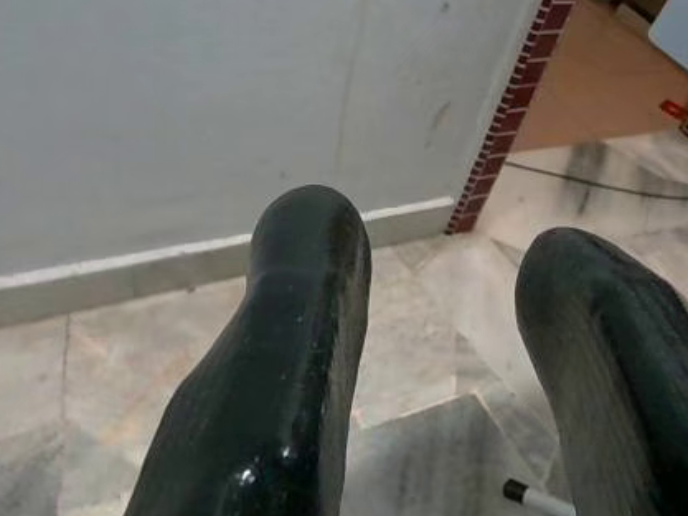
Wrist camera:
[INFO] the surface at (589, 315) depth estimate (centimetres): 8
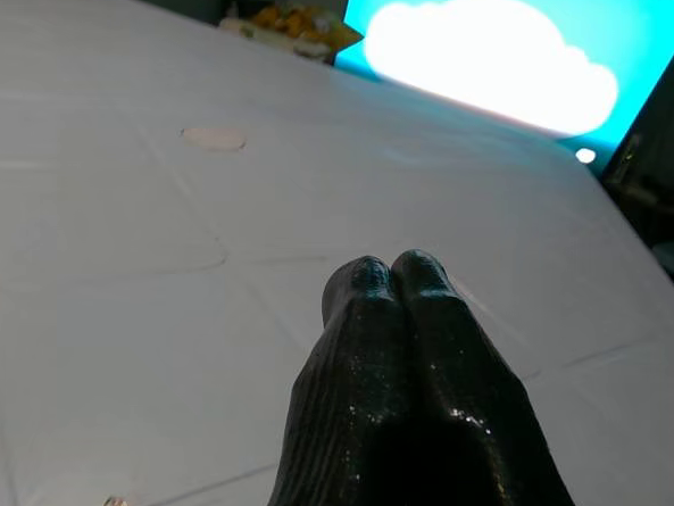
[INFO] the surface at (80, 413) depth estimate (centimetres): 15
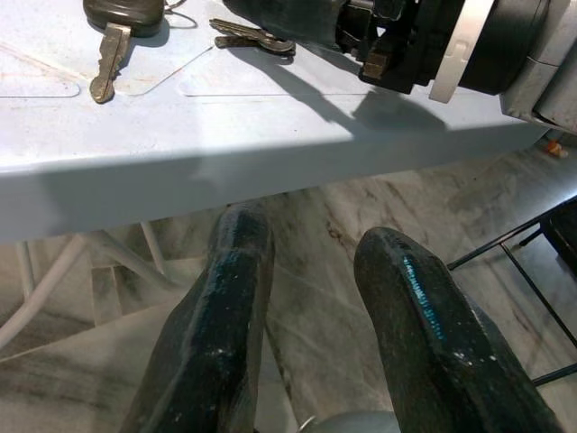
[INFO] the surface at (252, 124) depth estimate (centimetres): 18
